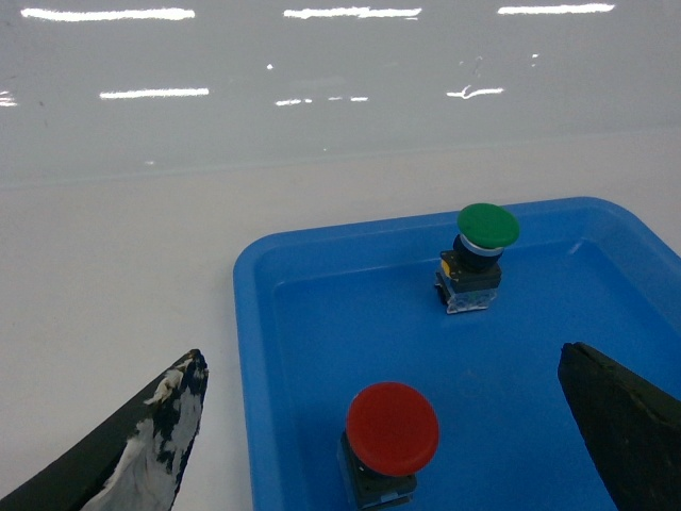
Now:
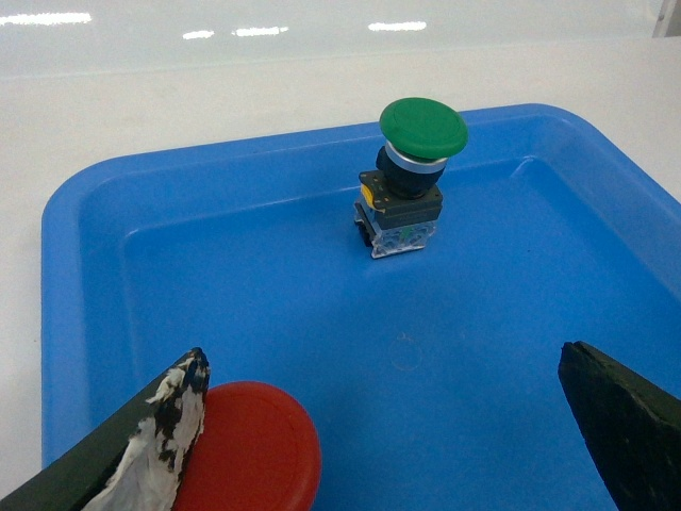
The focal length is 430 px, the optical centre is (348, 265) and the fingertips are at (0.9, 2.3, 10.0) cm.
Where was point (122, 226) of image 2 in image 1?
[273, 278]
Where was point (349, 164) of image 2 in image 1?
[431, 242]
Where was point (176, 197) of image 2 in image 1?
[309, 260]
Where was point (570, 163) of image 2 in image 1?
[616, 245]
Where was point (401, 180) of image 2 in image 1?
[471, 259]
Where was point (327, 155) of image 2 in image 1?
[416, 236]
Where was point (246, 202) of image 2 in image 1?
[356, 267]
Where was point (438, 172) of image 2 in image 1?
[498, 256]
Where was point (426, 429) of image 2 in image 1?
[482, 440]
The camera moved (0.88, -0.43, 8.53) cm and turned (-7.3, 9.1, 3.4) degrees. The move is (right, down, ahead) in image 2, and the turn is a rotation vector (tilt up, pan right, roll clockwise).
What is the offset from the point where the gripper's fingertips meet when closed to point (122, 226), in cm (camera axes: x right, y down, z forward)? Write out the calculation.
Match in image 1: (273, 278)
Lens distortion: small
Without the rotation = (273, 278) rotated by (7.3, -9.1, -3.4) degrees = (199, 229)
Shift in x = 199 - 122 = 77 px
Pixels from centre = 199 - 348 = -149 px
Depth = (focal length * move right - pixels from centre * move ahead) / shift = (430 * 0.88 - (-149) * 8.53) / 77 = (378.4 - (-1270.97)) / 77 = 1649.37 / 77 = 21.4 cm
Right of the camera = (x - centre x) * depth / focal length = (122 - 348) * 21.4 / 430 = -11.2 cm
Down from the camera = (y - centre y) * depth / focal length = (226 - 265) * 21.4 / 430 = -1.9 cm
From the fingertips = (right, down, depth) - fingertips = (-11.2, -1.9, 21.4) - (0.9, 2.3, 10.0) = (-12.1, -4.2, 11.4) cm
Is that point where the fingertips would close? no
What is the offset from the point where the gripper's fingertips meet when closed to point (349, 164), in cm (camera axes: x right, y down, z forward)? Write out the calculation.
Match in image 1: (431, 242)
Lens distortion: small
Without the rotation = (431, 242) rotated by (7.3, -9.1, -3.4) degrees = (359, 184)
Shift in y = 184 - 164 = 20 px
Pixels from centre = 184 - 265 = -81 px
Depth = (focal length * move down - pixels from centre * move ahead) / shift = (430 * (-0.43) - (-81) * 8.53) / 20 = (-184.9 - (-690.93)) / 20 = 506.03 / 20 = 25.3 cm
Right of the camera = (x - centre x) * depth / focal length = (349 - 348) * 25.3 / 430 = 0.1 cm
Down from the camera = (y - centre y) * depth / focal length = (164 - 265) * 25.3 / 430 = -5.9 cm
From the fingertips = (right, down, depth) - fingertips = (0.1, -5.9, 25.3) - (0.9, 2.3, 10.0) = (-0.8, -8.2, 15.3) cm
Is that point where the fingertips would close? no
